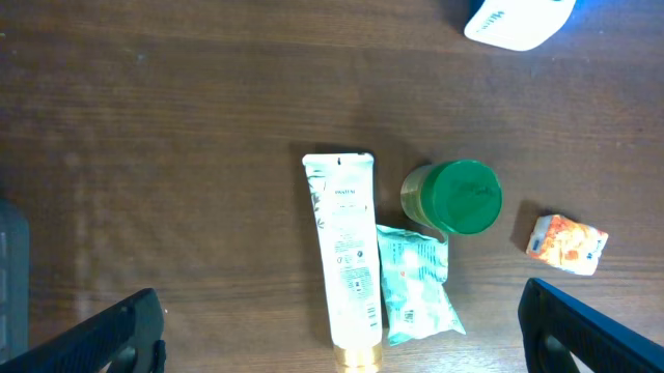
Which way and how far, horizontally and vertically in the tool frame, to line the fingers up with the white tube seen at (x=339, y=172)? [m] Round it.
In the gripper's frame, pointing the fingers straight at the white tube seen at (x=339, y=172) calls for a shift of 0.01 m to the right and 0.06 m down.
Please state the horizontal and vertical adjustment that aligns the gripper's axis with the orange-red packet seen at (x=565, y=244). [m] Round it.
Move 0.26 m to the right and 0.14 m down.
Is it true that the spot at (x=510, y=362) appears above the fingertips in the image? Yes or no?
No.
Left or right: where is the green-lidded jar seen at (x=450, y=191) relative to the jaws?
The answer is right.
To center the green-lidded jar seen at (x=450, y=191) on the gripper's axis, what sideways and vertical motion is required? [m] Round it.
In the end effector's frame, pointing the fingers straight at the green-lidded jar seen at (x=450, y=191) calls for a shift of 0.10 m to the right and 0.06 m down.
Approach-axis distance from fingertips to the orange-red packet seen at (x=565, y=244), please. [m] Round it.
Still 0.23 m.
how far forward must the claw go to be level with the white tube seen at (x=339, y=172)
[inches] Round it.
It's 10 in.
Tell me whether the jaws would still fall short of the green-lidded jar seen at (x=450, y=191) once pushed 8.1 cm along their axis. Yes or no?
Yes.
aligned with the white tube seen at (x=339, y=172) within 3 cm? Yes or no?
No.
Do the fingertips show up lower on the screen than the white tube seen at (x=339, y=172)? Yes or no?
Yes.
